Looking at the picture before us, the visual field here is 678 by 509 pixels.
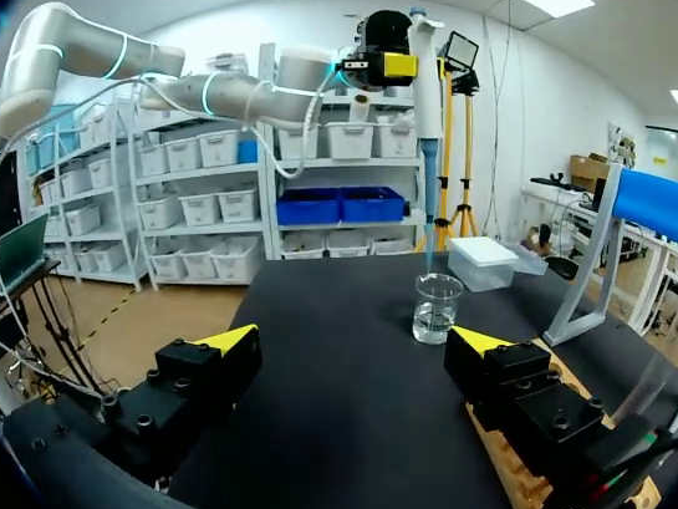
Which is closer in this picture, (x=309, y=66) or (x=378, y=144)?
(x=309, y=66)

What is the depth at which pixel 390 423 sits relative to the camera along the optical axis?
224 millimetres

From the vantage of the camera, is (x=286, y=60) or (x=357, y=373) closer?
(x=357, y=373)

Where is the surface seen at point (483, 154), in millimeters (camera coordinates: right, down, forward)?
(1361, -931, 2086)

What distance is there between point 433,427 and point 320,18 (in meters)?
2.649

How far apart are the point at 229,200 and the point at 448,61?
1.752 m

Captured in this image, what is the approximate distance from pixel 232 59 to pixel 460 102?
194.8 cm

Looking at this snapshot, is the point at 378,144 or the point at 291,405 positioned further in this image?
the point at 378,144

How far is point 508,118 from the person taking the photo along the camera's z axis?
1963 millimetres

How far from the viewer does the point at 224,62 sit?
4.403 feet

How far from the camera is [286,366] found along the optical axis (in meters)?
0.308

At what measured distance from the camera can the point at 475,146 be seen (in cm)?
205.8

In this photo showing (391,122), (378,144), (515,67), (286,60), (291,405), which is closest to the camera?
(291,405)

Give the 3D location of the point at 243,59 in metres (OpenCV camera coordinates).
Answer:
(-0.717, -1.373, 1.402)

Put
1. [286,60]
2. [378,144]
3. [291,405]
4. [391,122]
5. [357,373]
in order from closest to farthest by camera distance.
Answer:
[291,405] → [357,373] → [286,60] → [391,122] → [378,144]

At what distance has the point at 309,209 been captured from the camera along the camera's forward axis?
1.681m

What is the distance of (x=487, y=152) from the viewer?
81.76 inches

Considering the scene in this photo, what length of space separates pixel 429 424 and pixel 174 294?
88.29 inches

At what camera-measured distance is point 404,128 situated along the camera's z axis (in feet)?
4.914

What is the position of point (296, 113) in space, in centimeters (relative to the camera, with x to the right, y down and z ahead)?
(-8.0, -25.2, 42.2)

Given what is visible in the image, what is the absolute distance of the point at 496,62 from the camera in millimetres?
1732

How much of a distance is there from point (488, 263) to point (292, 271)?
1.306 feet

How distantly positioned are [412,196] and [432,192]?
6.951 ft
